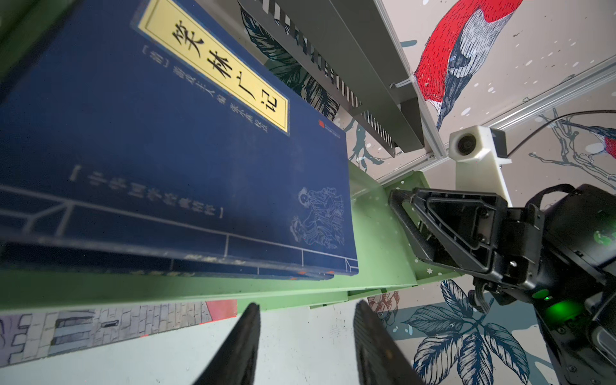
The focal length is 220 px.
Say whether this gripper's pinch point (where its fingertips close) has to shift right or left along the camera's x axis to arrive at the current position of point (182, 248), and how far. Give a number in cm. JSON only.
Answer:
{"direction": "left", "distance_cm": 4.7}

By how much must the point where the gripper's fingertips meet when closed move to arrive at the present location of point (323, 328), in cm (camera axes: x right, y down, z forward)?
(4.2, 28.6, 45.7)

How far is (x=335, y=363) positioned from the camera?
538 mm

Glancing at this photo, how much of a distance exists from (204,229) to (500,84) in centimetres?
77.6

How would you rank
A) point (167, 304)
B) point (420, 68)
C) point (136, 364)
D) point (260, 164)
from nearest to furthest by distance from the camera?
point (260, 164) < point (167, 304) < point (136, 364) < point (420, 68)

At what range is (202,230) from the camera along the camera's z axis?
0.09 m

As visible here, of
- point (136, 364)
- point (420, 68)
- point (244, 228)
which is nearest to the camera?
point (244, 228)

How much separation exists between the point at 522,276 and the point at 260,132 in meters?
0.22

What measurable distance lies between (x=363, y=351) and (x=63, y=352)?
0.729 feet

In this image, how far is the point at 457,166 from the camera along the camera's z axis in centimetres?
24.2

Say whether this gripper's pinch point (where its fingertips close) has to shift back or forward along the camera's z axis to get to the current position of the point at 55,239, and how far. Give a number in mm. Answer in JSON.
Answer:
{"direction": "back", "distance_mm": 37}

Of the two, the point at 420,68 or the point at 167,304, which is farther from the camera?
the point at 420,68

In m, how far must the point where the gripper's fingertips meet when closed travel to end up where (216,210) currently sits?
0.06

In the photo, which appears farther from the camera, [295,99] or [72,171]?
[295,99]

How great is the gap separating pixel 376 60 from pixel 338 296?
428 mm

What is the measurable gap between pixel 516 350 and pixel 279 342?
2.028 ft

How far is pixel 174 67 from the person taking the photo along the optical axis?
0.338 ft

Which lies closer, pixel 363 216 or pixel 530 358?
pixel 363 216

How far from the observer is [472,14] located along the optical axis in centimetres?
40.1

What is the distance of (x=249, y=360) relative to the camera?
78 millimetres

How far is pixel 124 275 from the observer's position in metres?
0.09

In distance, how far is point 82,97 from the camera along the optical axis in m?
0.07

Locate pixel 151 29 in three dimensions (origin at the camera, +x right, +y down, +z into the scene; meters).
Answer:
(-0.072, -0.069, 0.100)

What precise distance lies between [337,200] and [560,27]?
66.9cm

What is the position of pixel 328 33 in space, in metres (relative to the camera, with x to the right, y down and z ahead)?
(0.020, -0.133, 0.199)

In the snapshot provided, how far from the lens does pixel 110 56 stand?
0.08 meters

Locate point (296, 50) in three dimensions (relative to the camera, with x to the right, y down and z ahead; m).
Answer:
(-0.010, -0.132, 0.221)
